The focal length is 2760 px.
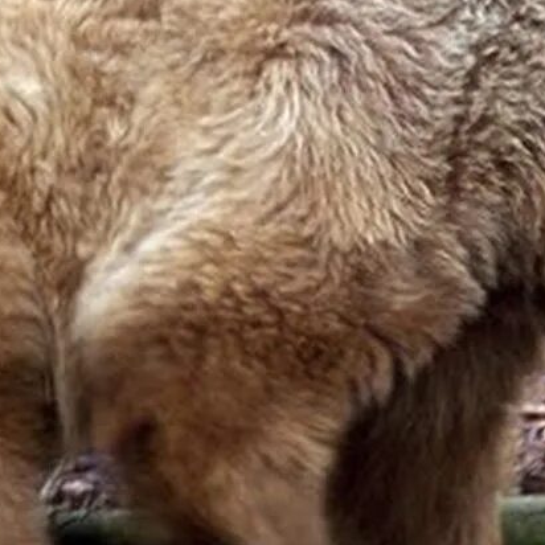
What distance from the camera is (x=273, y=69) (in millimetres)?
4888

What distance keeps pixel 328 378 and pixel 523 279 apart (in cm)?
57

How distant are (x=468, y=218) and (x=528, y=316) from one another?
1.29ft

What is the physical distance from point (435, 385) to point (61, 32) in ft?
3.28

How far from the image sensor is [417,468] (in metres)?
5.36

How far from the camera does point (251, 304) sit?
4711 mm

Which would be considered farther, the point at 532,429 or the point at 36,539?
the point at 532,429

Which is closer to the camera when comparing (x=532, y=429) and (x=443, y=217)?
(x=443, y=217)

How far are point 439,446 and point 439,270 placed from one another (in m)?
0.55

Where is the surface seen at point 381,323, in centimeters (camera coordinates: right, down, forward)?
(19, 9, 482)

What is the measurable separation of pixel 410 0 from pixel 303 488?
0.92m

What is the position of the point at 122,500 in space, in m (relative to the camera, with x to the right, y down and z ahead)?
(-0.27, 0.41, 4.97)

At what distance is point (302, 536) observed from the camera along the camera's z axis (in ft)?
15.9

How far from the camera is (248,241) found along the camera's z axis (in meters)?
4.73

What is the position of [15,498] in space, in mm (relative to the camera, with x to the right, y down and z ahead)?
(-450, 394, 4854)

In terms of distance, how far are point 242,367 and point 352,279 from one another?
0.83 ft

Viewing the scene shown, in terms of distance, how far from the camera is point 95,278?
4807 mm

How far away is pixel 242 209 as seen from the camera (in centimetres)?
476

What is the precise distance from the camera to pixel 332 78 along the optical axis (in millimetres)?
4891

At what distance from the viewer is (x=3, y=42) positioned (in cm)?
486
